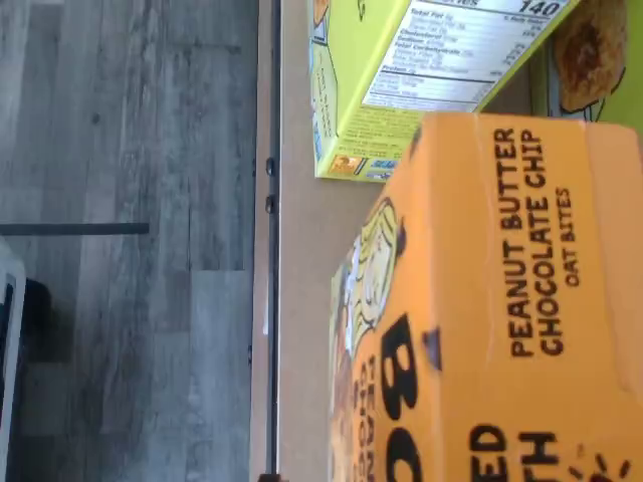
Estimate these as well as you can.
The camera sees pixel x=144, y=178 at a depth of 102.6 cm.
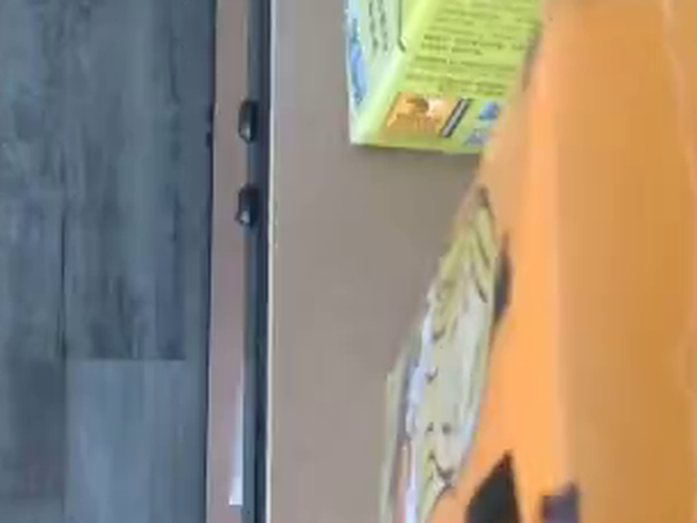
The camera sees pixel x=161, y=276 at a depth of 102.3 cm.
